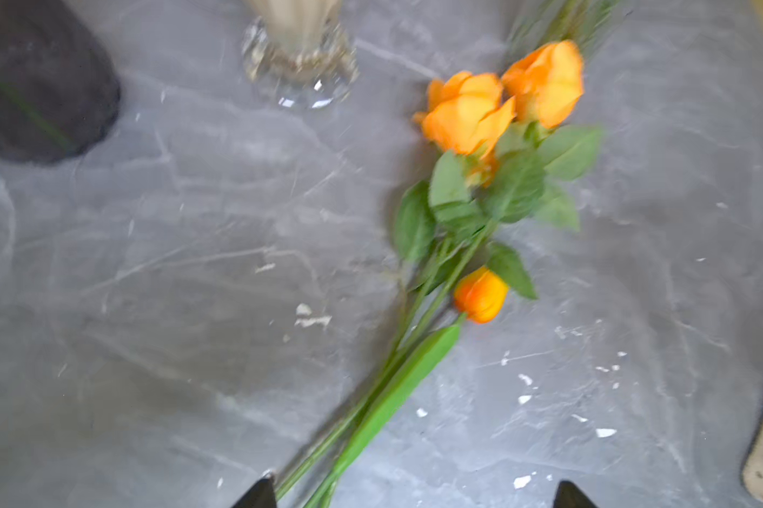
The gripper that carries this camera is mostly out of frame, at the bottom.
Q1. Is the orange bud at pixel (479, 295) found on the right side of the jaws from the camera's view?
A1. yes

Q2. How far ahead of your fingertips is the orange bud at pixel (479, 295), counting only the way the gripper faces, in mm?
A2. 167mm

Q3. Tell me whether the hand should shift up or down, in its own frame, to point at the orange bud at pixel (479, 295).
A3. down

